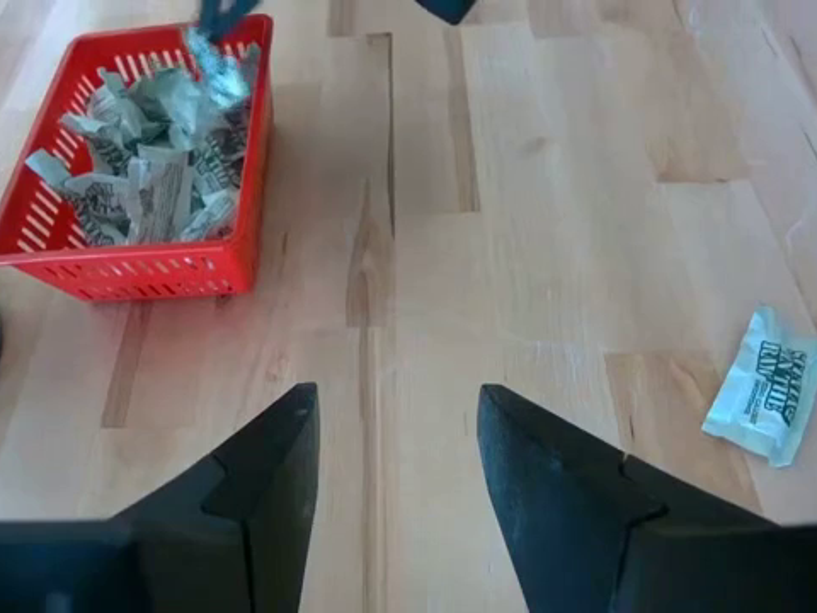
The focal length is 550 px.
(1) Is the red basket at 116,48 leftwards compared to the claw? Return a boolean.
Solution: true
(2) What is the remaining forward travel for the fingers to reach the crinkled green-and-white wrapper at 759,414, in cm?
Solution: 8.6 centimetres
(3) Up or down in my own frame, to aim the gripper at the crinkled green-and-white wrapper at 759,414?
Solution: down
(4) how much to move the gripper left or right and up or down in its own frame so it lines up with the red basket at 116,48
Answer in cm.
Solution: left 13.8 centimetres; up 8.8 centimetres
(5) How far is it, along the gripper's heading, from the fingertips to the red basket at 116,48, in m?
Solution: 0.231 metres
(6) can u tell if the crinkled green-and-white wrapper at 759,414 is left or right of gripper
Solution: right
